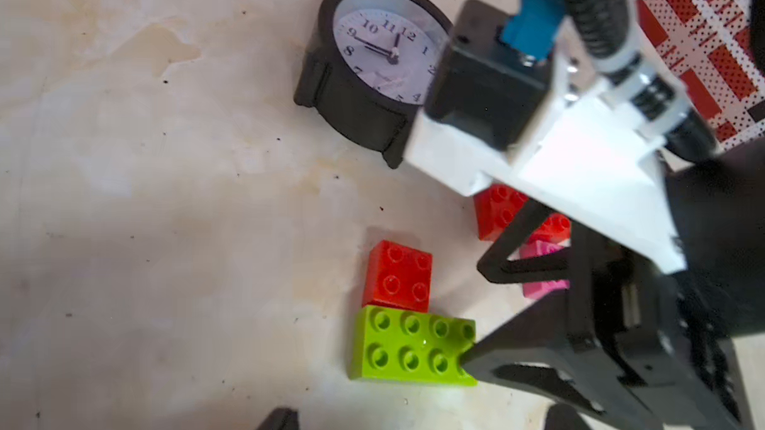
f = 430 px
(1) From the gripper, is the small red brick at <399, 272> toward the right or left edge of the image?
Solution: left
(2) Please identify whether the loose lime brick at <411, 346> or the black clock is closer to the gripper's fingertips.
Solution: the loose lime brick
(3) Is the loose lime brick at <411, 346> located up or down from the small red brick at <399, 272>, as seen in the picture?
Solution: down
